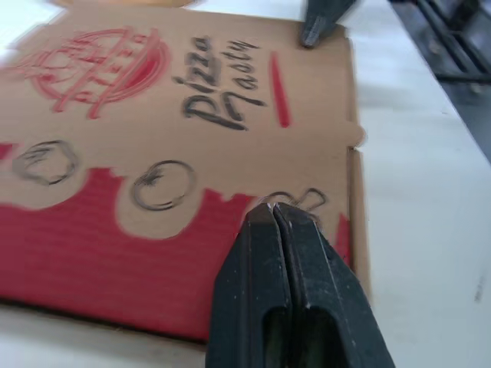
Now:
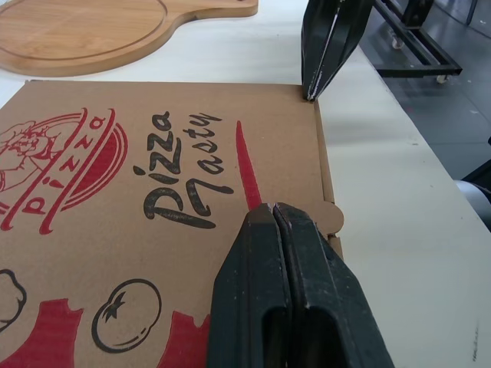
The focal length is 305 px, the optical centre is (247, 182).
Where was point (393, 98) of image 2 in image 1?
[429, 72]
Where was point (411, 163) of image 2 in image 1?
[439, 130]
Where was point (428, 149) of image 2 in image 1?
[458, 120]
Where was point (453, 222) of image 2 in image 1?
[474, 185]
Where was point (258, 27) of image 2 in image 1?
out of view
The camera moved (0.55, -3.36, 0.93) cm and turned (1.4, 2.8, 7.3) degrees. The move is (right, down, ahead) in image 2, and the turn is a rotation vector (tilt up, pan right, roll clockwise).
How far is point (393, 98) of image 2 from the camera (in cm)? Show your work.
Same point in image 1: (429, 72)
Lens distortion: small
Corrected for the turn = (429, 72) rotated by (-1.4, -2.8, -7.3) degrees = (394, 63)
Disparity in y = 63 − 98 = -35 px
Pixels from centre = 63 − 182 = -119 px
Depth = (focal length × move down − pixels from centre × move ahead) / disparity = (305 × (-3.36) − (-119) × 0.93) / (-35) = (-1024.8 − (-110.67)) / (-35) = -914.13 / (-35) = 26.1 cm
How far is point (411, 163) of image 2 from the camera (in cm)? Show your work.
Same point in image 1: (439, 130)
Lens distortion: small
Corrected for the turn = (439, 130) rotated by (-1.4, -2.8, -7.3) degrees = (411, 117)
Disparity in y = 117 − 163 = -46 px
Pixels from centre = 117 − 182 = -65 px
Depth = (focal length × move down − pixels from centre × move ahead) / disparity = (305 × (-3.36) − (-65) × 0.93) / (-46) = (-1024.8 − (-60.45)) / (-46) = -964.35 / (-46) = 21.0 cm
